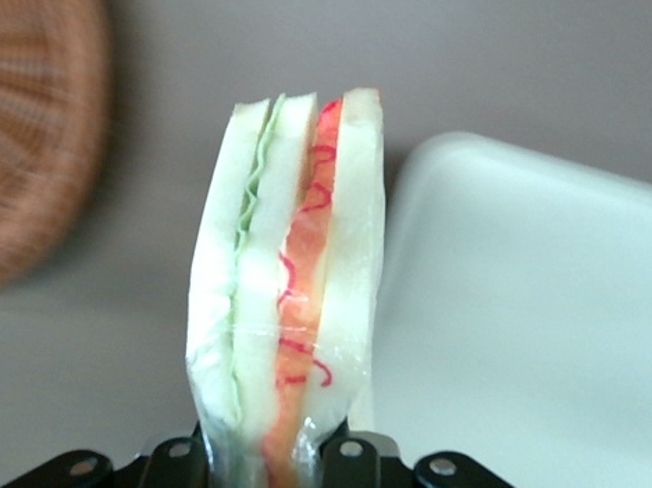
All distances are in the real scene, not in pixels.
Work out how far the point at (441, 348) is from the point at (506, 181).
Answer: Roughly 113 millimetres.
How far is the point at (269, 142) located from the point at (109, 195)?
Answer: Roughly 218 millimetres.
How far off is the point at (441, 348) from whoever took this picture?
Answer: Roughly 345 millimetres.
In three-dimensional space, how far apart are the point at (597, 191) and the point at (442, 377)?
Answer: Roughly 148 millimetres.
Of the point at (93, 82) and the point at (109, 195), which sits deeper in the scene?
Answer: The point at (109, 195).
